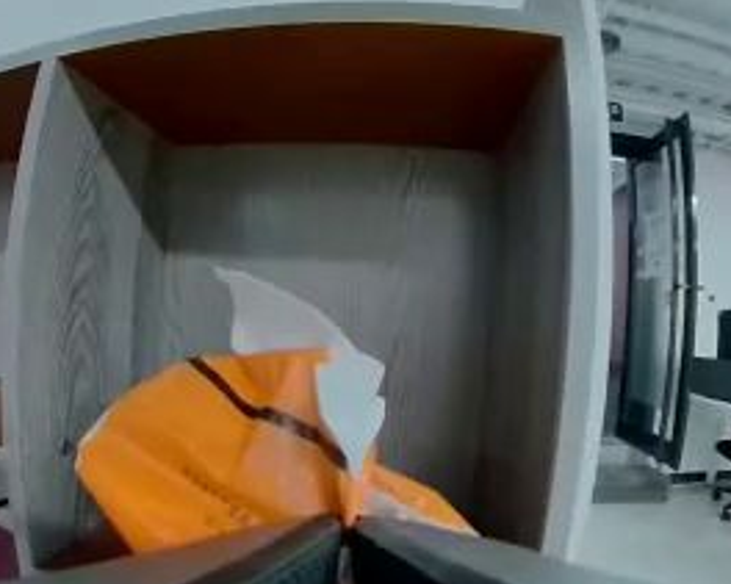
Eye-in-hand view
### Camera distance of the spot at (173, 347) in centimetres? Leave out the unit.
29.1

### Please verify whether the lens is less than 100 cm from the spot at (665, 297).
nope

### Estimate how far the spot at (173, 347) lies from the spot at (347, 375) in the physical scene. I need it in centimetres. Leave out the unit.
21.4

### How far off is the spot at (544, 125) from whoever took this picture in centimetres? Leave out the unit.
18.6

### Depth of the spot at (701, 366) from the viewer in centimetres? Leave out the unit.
217.6

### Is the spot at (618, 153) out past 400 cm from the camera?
nope

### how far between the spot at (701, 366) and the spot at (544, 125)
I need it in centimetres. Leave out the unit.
287.4

